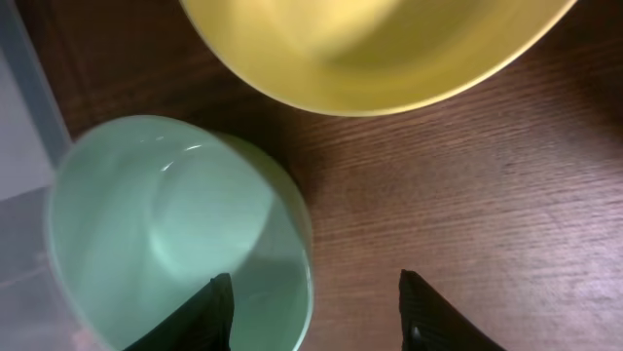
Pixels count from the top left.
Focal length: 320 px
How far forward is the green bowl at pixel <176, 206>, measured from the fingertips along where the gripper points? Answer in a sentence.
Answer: Projected onto the approach axis, the distance from the fingertips to the green bowl at pixel <176, 206> comes to 7.1 cm.
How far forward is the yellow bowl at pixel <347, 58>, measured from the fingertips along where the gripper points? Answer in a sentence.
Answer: Projected onto the approach axis, the distance from the fingertips to the yellow bowl at pixel <347, 58> comes to 6.7 cm.
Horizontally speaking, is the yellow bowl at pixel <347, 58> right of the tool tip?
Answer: yes
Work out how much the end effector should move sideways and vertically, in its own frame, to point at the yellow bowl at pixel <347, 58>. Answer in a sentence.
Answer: The in-plane displacement from the gripper axis to the yellow bowl at pixel <347, 58> amounts to 1.6 cm to the right and 6.1 cm up.
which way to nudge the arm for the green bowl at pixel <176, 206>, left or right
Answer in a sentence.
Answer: Relative to the gripper, the green bowl at pixel <176, 206> is on the left.
